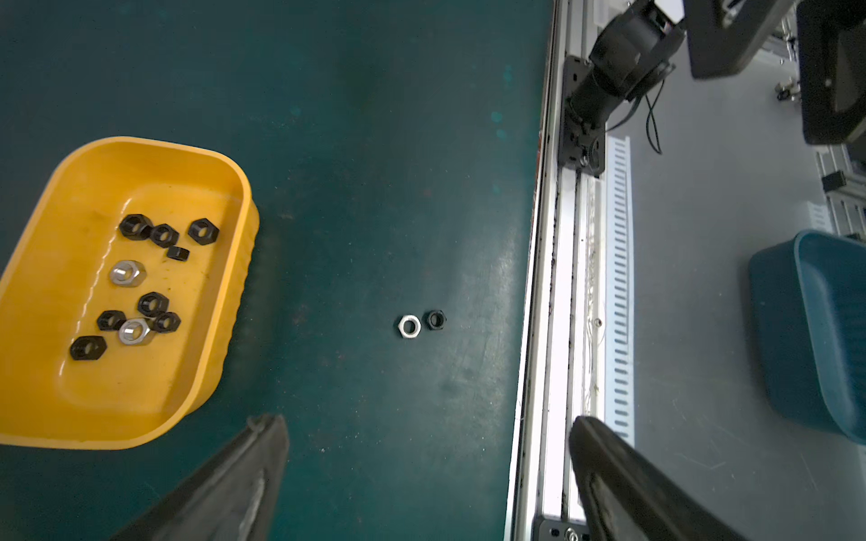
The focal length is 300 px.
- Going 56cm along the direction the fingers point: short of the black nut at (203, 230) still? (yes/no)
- No
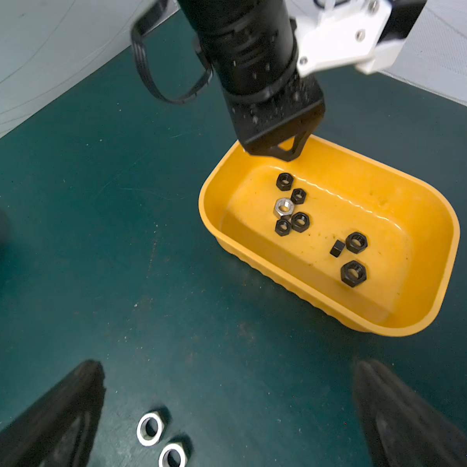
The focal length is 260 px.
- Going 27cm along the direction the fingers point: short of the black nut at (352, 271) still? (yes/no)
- No
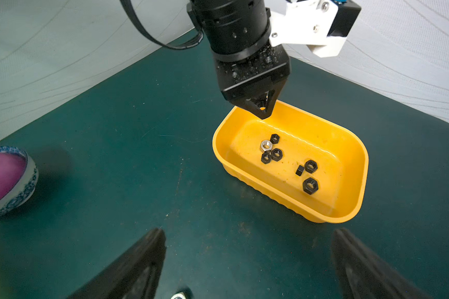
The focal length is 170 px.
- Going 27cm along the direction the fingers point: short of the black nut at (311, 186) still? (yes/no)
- No
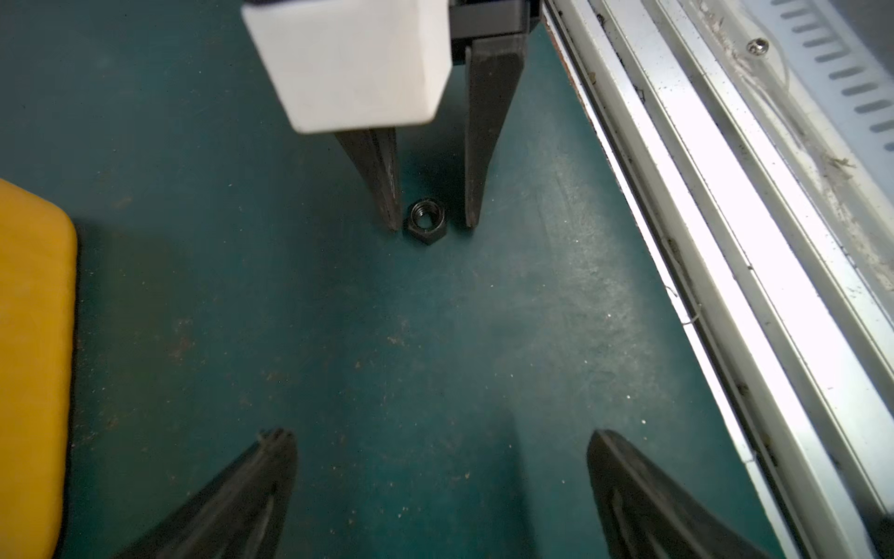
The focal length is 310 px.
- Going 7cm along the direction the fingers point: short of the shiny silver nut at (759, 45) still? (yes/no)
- Yes
